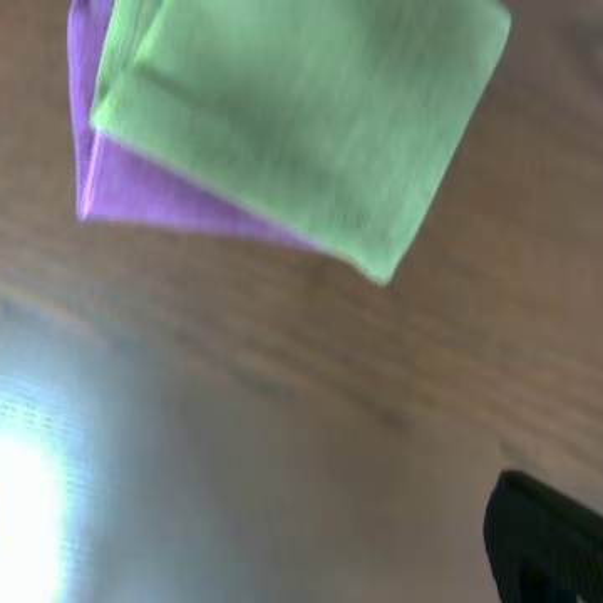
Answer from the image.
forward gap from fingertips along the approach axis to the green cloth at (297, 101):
6.5 inches
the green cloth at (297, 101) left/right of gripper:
right
